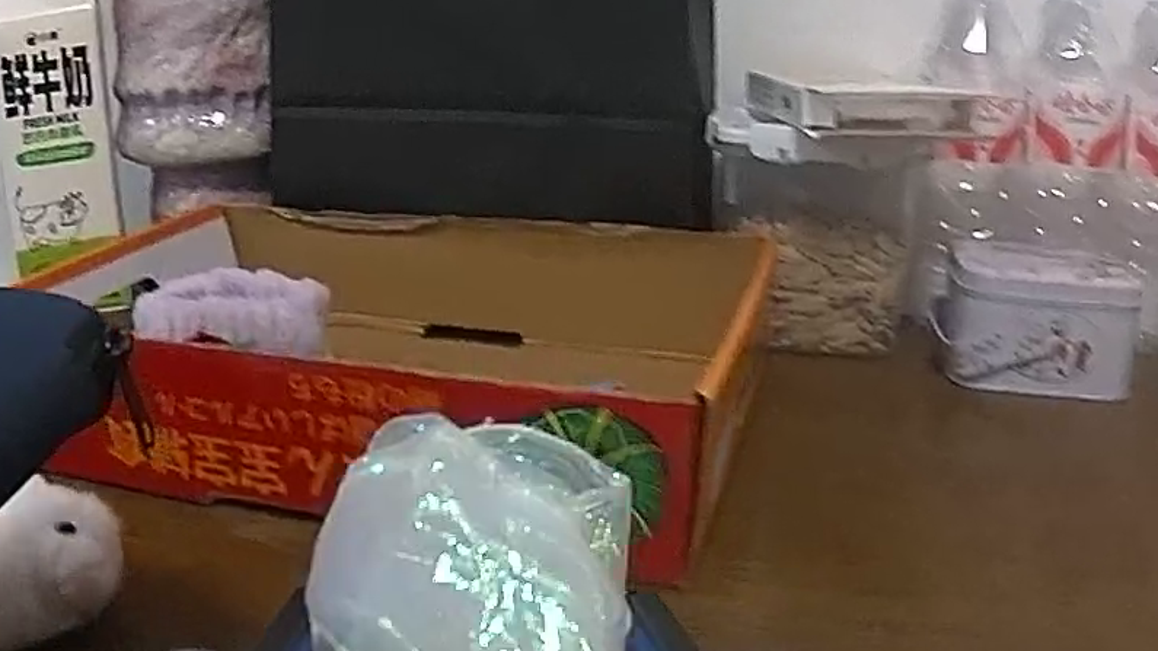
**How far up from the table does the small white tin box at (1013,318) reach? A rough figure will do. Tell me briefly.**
Its top is 6 centimetres up.

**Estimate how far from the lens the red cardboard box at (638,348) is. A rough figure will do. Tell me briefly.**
About 57 centimetres from the camera.

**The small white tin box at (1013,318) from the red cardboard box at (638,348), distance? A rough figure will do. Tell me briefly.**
Roughly 20 centimetres.

